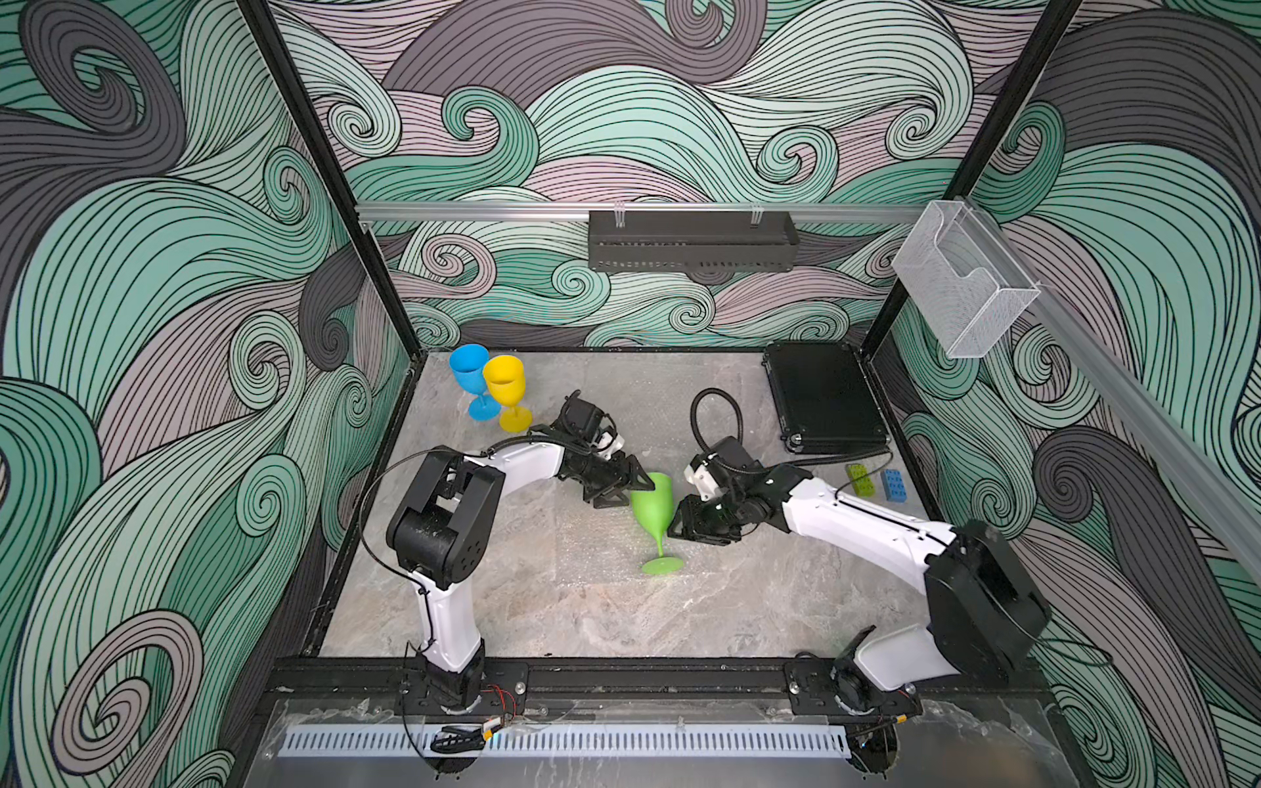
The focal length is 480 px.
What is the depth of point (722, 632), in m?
0.809
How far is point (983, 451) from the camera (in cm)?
89.9
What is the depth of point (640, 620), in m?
0.819
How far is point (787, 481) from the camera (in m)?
0.625
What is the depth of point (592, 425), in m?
0.818
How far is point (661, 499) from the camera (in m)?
0.902
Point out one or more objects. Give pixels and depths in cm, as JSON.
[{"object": "black base rail", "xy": [659, 678], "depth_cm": 76.4}, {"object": "yellow plastic wine glass", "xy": [504, 374], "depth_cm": 102.0}, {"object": "blue plastic wine glass", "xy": [469, 362], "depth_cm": 99.2}]
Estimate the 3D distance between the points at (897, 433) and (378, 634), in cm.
116.3
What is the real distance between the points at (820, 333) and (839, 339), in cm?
5.8
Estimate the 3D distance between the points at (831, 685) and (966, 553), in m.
0.395
